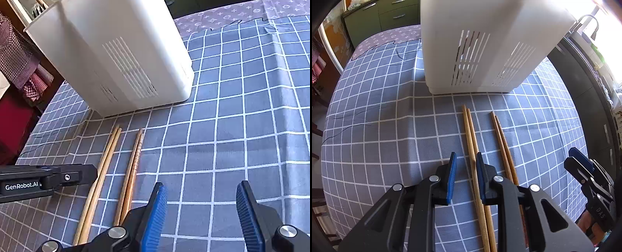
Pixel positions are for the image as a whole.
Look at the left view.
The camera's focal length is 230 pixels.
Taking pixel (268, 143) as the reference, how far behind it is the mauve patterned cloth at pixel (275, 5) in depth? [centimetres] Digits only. 13.8
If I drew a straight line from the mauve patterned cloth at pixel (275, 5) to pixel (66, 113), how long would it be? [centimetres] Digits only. 39.9
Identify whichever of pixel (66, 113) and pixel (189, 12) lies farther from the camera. pixel (189, 12)
